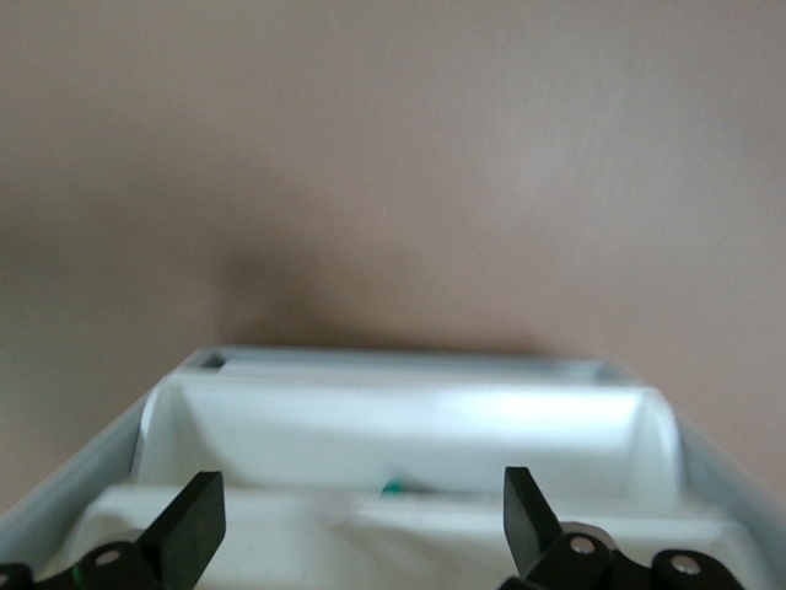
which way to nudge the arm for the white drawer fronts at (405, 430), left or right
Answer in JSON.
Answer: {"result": "right"}
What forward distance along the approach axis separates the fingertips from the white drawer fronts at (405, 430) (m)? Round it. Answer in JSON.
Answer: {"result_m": 0.08}
